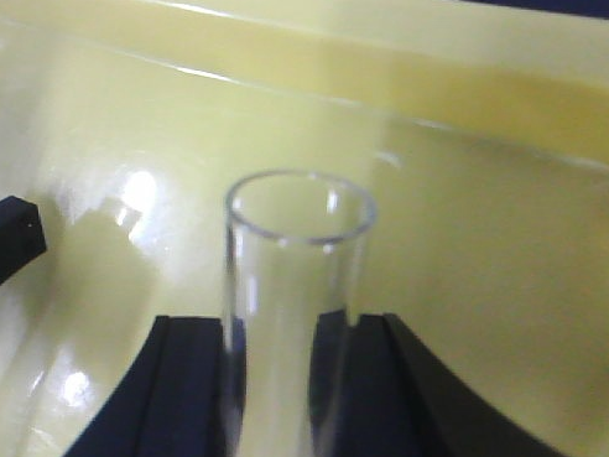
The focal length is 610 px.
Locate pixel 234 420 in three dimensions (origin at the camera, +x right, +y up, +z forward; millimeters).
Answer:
(-12, -32, 104)

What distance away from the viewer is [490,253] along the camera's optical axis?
16.0 centimetres

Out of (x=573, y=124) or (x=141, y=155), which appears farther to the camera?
(x=141, y=155)

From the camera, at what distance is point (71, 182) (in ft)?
0.756

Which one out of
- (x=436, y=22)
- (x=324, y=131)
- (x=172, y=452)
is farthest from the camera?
(x=324, y=131)

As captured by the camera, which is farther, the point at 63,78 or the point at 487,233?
the point at 63,78

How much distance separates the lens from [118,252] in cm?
21.6

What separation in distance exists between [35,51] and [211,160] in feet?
0.344

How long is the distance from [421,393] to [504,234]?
0.267 feet

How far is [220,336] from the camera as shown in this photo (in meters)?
0.101

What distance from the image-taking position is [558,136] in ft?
0.490

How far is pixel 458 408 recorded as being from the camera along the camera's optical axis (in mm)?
85

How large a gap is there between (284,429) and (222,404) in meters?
0.039

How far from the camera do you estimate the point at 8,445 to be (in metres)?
0.227

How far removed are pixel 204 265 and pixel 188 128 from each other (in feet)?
0.158

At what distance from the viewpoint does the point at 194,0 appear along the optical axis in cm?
17.4

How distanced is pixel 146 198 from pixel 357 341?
0.128m

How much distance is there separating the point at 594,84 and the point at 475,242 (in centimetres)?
5.0

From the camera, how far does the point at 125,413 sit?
8.5cm

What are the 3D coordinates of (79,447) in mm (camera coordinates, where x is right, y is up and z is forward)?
(-28, -27, 78)

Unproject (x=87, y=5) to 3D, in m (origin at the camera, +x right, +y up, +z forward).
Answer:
(-0.076, 0.078, 0.209)

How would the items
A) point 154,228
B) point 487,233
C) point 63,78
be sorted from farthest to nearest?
1. point 63,78
2. point 154,228
3. point 487,233

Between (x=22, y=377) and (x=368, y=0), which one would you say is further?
(x=22, y=377)
